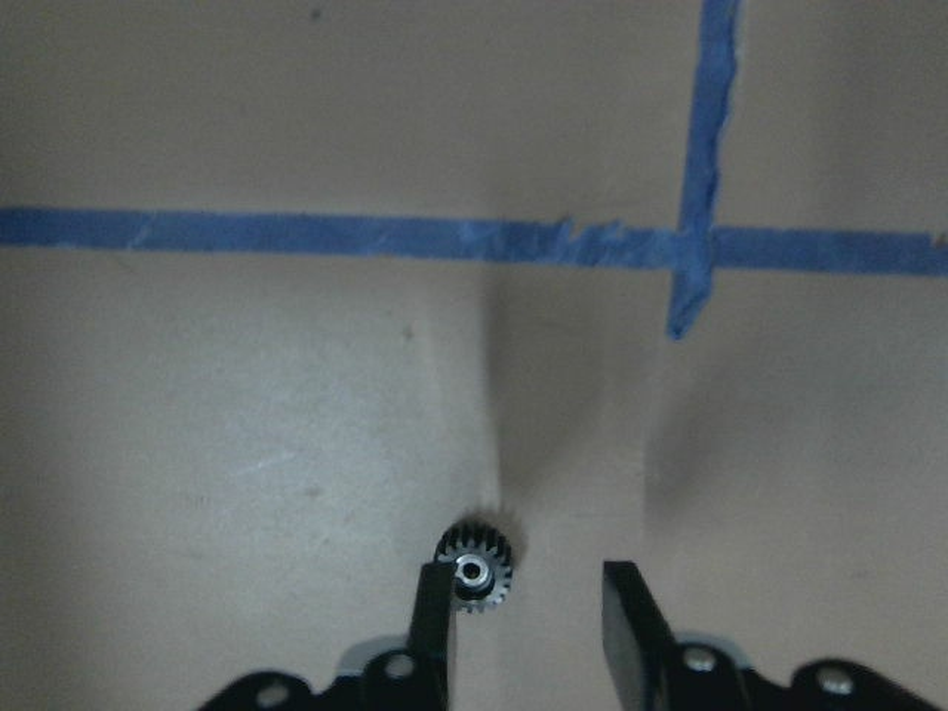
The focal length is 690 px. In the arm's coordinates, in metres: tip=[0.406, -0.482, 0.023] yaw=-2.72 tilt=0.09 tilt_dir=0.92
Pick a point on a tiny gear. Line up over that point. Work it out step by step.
Tiny gear: pixel (476, 547)
Where the gripper would land: (528, 547)
Error right in the image ≈ -0.014 m
Error up in the image ≈ 0.004 m
Image right, in the arm's axes = (cos(yaw), sin(yaw)) = (cos(-2.72), sin(-2.72)) = (-0.912, -0.409)
Image up, in the arm's axes = (-sin(yaw), cos(yaw)) = (0.409, -0.912)
Move = error right · image right + error up · image up = -0.014 · (-0.912, -0.409) + 0.004 · (0.409, -0.912) = (0.014, 0.002) m
Goal = tip + move = (0.406, -0.482) + (0.014, 0.002) = (0.420, -0.480) m
Length of the move = √(0.014² + 0.002²) = 0.014 m
Lined up to begin with (within 0.02 m)? 0.014 < 0.02, so yes
